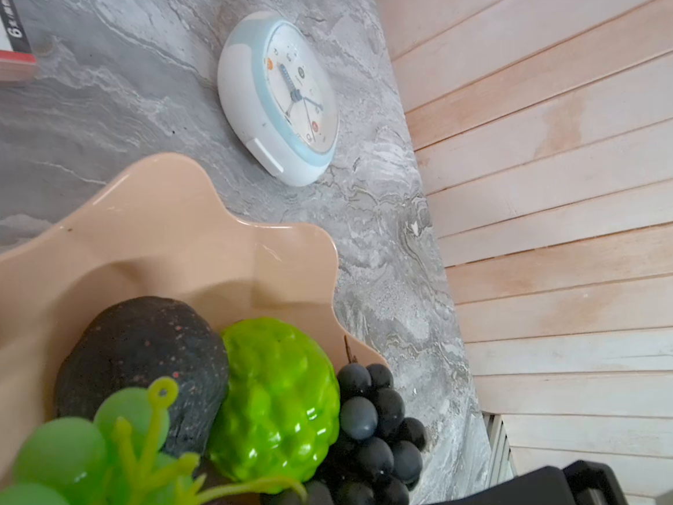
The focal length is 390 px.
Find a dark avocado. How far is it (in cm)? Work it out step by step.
Position in the image: (147, 337)
Edge pixels: (76, 344), (224, 394)
Apparent size = √((224 − 76)² + (394 − 344)²) = 156 px
Real size ≈ 5.3 cm
Distance = focal length × real size / apparent size = 390 × 5.3 / 156 = 13.2 cm
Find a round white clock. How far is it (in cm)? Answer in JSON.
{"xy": [274, 84], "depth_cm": 25.8}
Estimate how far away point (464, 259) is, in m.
0.641
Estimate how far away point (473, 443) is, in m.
0.575
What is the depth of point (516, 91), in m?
0.519
